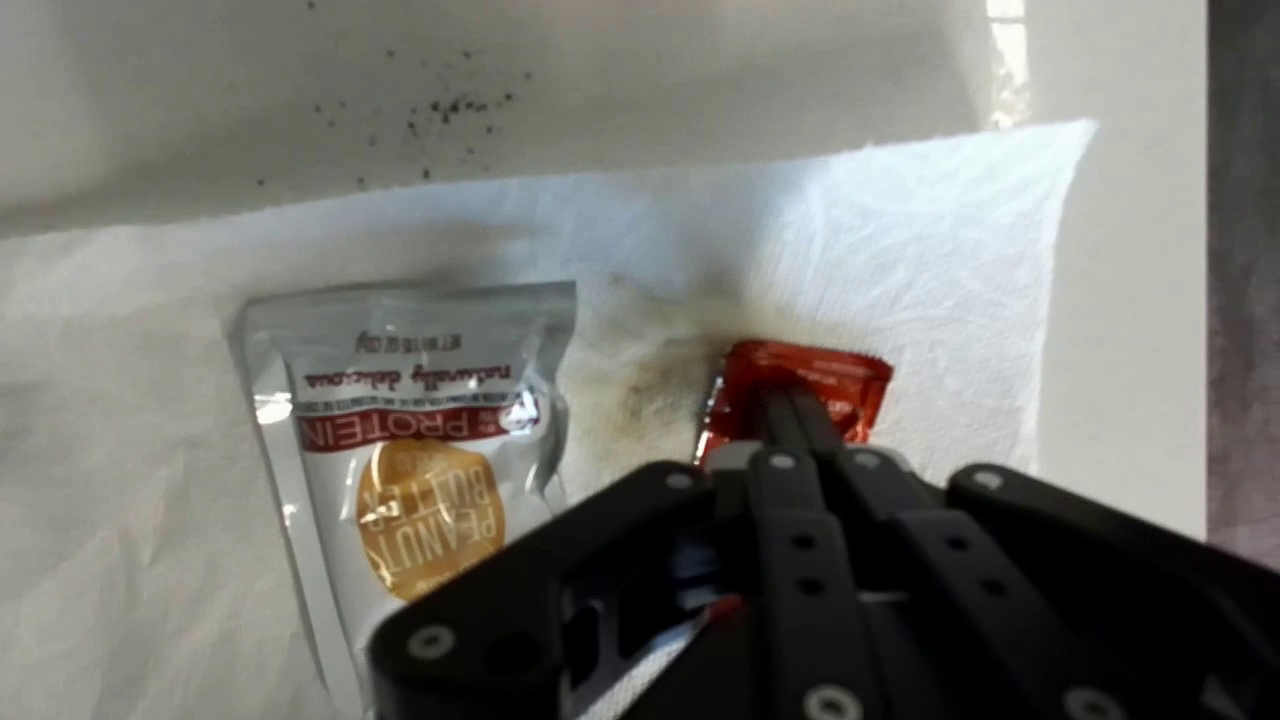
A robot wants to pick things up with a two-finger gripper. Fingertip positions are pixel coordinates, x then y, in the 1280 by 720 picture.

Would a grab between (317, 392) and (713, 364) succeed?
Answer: No

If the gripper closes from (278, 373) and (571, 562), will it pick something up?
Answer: No

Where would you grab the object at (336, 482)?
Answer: [[250, 466], [598, 426]]

